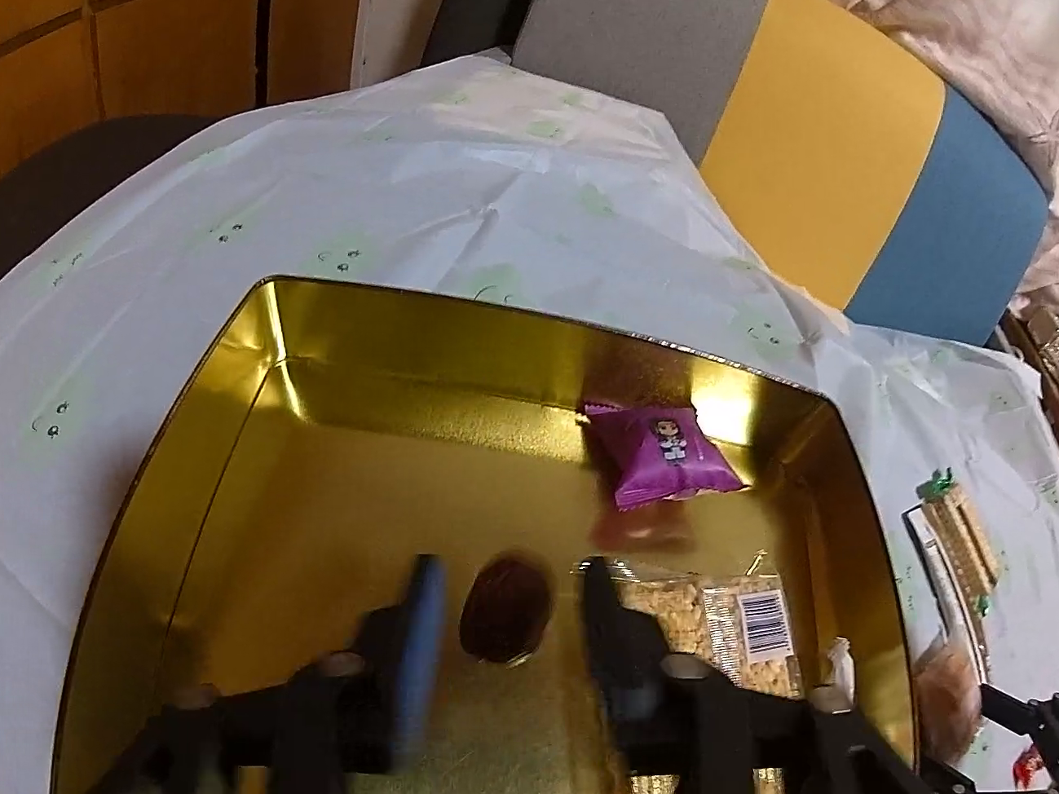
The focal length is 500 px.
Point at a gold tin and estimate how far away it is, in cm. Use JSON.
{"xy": [350, 341], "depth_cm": 21.1}
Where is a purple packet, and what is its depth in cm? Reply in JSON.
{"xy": [664, 460], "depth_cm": 19.0}
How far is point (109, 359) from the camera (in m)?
0.205
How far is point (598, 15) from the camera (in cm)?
61.1
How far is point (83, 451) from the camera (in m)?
0.175
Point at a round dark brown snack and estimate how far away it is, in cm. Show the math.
Pixel: (505, 619)
Endpoints: (469, 594), (548, 624)
Size in the image = sqrt((548 - 469)^2 + (624 - 594)^2) = 85 px
Actual size ≈ 2.2 cm
Depth = focal length * actual size / size in the image = 500 * 2.2 / 85 = 12.9 cm
